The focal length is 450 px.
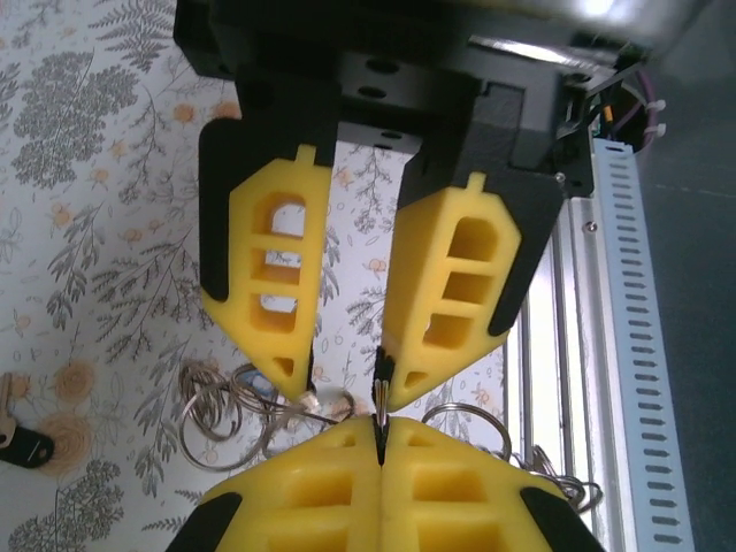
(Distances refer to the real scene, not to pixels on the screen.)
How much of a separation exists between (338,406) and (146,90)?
1.132ft

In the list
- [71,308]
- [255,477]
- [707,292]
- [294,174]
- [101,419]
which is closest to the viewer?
[255,477]

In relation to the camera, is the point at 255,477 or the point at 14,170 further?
the point at 14,170

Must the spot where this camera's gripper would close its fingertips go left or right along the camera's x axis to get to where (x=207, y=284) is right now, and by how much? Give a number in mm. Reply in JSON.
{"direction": "left", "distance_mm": 37}

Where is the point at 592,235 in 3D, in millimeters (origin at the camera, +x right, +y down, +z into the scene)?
(193, -36, 389)

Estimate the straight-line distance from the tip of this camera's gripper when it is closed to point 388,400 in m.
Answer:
0.018

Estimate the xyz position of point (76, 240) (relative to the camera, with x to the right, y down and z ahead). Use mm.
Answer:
(-240, -29, 361)

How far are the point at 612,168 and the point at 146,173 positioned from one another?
1.388ft

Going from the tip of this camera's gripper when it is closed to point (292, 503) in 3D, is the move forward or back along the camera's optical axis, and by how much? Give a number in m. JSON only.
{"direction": "back", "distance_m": 0.023}

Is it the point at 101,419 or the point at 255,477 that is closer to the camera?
the point at 255,477

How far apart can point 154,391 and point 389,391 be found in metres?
0.271

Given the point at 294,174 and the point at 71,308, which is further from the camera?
the point at 71,308

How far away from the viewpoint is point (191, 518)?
0.060 meters

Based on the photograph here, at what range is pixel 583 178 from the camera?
1.321 ft

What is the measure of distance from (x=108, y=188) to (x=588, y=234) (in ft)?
1.365

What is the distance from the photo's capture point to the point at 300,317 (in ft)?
0.331

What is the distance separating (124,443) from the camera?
30.7 cm

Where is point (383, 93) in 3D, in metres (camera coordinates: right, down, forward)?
(0.003, -0.040, 0.099)

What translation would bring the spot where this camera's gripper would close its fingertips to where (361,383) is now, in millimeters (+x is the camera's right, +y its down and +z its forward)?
(-9, 45, 238)

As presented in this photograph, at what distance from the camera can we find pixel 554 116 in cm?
9.0

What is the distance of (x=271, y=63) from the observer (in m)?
0.089

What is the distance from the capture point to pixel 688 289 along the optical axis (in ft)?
1.229

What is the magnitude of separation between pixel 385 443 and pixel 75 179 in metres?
0.414

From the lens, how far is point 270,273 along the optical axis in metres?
0.101

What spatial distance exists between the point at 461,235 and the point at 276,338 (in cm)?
4.9

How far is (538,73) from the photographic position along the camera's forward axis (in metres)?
0.088

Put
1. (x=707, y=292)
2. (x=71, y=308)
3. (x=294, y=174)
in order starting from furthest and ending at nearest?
(x=707, y=292)
(x=71, y=308)
(x=294, y=174)
